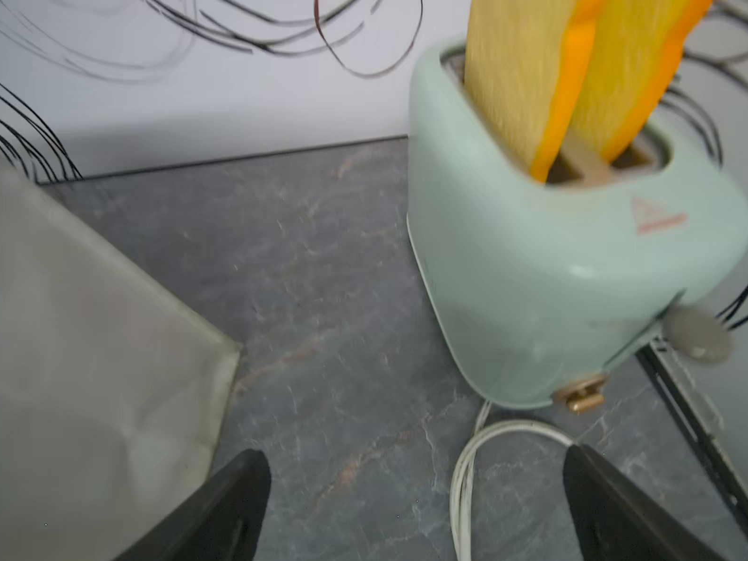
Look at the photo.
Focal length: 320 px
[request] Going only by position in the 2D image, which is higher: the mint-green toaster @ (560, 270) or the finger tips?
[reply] The mint-green toaster @ (560, 270) is higher in the 2D image.
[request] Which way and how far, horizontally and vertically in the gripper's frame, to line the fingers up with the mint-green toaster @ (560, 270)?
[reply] You'd move 59 millimeters to the right and 32 millimeters up.
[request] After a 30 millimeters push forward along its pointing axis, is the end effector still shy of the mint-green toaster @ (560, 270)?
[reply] yes
